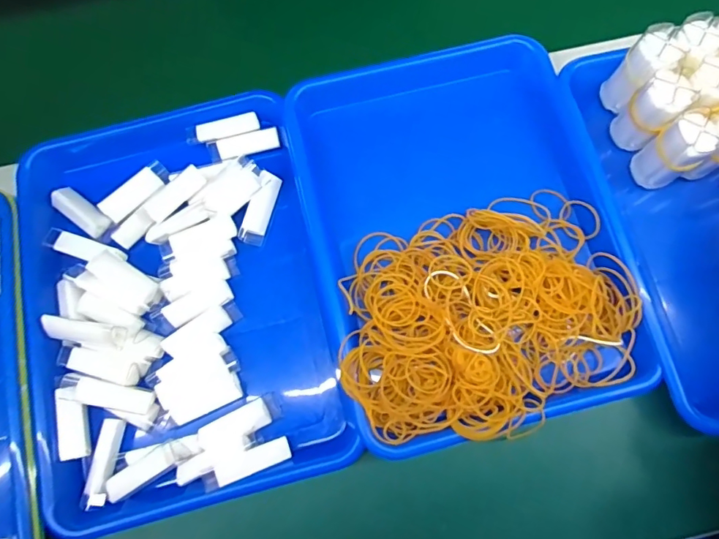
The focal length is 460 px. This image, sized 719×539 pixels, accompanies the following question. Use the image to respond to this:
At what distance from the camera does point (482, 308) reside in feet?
1.20

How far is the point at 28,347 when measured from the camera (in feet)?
1.26

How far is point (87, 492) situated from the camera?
14.25 inches

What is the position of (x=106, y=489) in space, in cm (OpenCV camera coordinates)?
(-19.4, 16.9, 36.3)

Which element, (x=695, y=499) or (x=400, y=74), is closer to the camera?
(x=695, y=499)

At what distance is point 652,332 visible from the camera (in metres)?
0.36

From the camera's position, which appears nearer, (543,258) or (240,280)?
(543,258)

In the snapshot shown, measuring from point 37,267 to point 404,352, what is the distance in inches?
12.60

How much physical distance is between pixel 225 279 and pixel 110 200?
5.00 inches

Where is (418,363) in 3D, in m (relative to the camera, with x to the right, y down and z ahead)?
(0.047, 0.074, 0.362)

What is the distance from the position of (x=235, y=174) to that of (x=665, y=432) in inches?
16.27

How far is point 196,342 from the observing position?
385 millimetres

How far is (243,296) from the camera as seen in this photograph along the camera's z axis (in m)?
0.41

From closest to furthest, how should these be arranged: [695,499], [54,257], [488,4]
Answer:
1. [695,499]
2. [54,257]
3. [488,4]

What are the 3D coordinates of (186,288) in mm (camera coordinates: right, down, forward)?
(-146, 16, 400)

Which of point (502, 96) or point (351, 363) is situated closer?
point (351, 363)

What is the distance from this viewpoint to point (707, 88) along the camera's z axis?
1.147ft

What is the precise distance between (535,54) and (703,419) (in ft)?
1.10

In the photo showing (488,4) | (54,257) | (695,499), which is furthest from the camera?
(488,4)

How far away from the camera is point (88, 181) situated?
44.5cm

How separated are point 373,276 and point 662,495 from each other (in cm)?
28.4

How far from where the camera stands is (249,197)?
411 millimetres

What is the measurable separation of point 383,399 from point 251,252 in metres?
0.18
